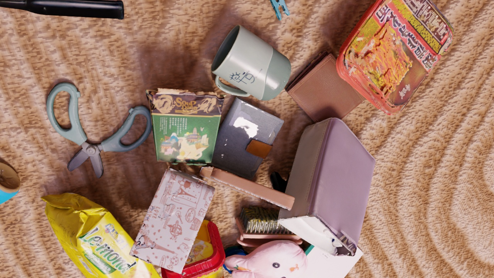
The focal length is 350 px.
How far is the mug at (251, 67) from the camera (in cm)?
56.9
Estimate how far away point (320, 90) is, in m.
0.621
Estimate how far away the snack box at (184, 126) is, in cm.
54.3
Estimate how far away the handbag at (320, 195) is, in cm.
61.5
